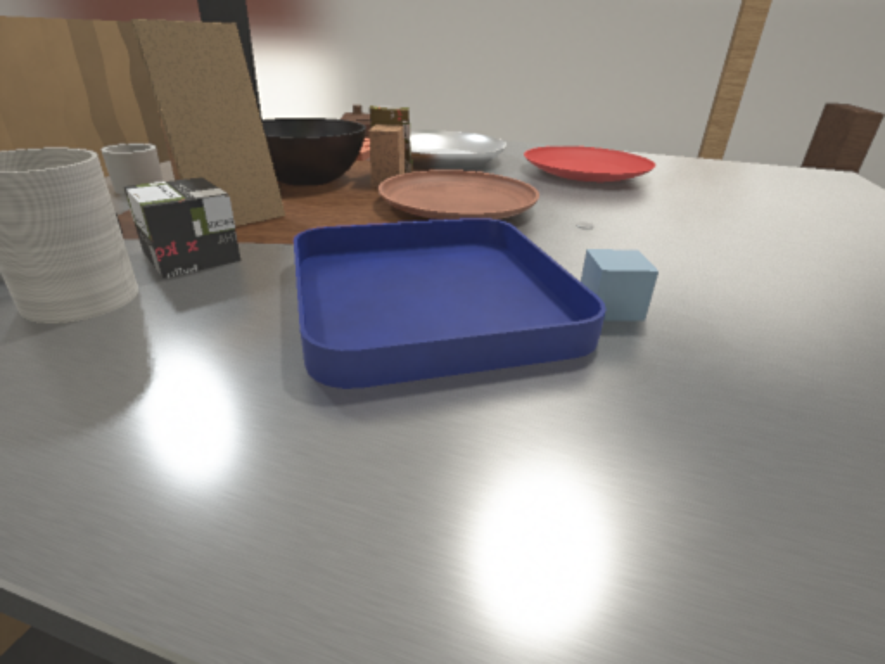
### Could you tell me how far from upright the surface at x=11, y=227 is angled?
about 0 deg

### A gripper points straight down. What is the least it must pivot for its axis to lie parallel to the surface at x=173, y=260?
about 0 deg

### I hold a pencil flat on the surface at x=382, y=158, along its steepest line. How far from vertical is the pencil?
about 0 deg

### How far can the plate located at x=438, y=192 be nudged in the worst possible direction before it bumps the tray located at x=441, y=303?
about 3.7 centimeters

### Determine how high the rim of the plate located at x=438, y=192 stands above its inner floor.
about 1.6 centimeters

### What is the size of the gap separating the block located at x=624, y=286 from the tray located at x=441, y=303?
about 0.8 centimeters

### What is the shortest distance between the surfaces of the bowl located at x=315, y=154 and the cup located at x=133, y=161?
about 10.3 centimeters

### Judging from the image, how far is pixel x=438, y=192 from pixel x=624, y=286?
about 36.8 centimeters

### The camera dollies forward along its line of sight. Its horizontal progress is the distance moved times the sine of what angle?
about 59 deg

